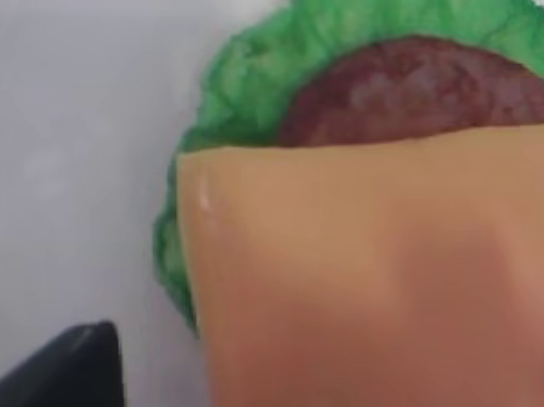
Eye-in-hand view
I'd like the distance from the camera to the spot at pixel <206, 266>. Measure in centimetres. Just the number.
13.4
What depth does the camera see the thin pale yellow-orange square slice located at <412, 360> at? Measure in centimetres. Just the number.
14.2
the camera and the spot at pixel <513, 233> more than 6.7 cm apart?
Yes.
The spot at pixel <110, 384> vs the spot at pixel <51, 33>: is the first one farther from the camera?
No.
